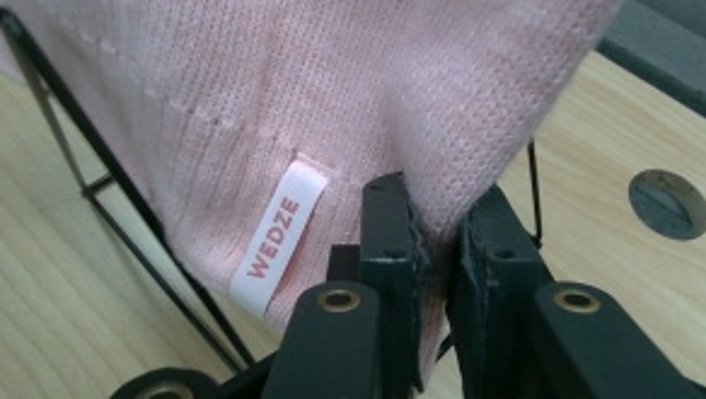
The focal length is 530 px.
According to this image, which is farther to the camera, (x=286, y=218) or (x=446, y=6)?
(x=286, y=218)

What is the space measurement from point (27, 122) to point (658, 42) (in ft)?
4.497

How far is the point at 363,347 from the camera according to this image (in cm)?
6.2

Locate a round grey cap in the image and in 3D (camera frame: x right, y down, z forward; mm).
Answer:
(668, 199), at (196, 0, 314)

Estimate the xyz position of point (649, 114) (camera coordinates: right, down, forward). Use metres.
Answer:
(0.200, -0.057, 0.341)

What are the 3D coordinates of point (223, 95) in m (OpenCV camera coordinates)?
(-0.031, -0.025, 0.127)

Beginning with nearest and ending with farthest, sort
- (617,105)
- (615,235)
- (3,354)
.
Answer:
(3,354) < (615,235) < (617,105)

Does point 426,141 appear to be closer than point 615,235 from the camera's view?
Yes

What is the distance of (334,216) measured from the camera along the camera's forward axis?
141 millimetres

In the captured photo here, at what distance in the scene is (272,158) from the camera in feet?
0.487

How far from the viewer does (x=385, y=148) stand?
0.415 feet

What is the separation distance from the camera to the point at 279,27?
13.3 cm

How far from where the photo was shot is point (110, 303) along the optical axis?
25.8cm

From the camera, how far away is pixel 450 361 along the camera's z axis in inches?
9.85

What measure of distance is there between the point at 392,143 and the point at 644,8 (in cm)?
148.4

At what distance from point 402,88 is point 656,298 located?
23.2 cm

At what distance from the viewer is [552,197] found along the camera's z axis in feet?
0.992
